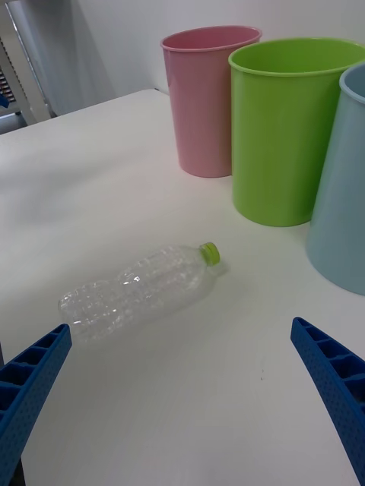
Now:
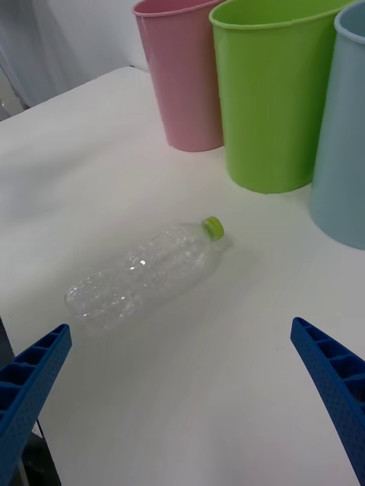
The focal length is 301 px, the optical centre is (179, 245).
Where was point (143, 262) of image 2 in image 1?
[137, 278]
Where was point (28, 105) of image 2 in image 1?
[55, 113]
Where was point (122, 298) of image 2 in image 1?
[114, 310]
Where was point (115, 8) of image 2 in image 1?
[147, 36]
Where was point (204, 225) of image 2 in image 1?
[201, 249]
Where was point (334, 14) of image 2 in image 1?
[340, 72]
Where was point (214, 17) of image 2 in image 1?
[232, 59]
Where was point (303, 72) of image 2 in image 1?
[309, 119]
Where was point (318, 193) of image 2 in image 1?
[314, 232]
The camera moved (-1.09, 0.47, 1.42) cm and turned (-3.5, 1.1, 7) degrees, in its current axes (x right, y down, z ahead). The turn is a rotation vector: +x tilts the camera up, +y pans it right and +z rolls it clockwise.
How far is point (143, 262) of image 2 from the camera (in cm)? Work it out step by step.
Match in image 1: (137, 278)
Lens distortion: small
With the camera's turn undone = (137, 278) rotated by (3.5, -1.1, -7) degrees = (135, 265)
Disparity in x = 135 - 143 = -8 px, too small to triangulate
Depth by eye ~ 34.8 cm
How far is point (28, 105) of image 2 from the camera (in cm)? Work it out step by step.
Match in image 1: (55, 113)
Lens distortion: small
With the camera's turn undone = (55, 113) rotated by (3.5, -1.1, -7) degrees = (28, 106)
Disparity in y = 106 - 105 = 1 px, too small to triangulate
Depth by eye ~ 260.2 cm
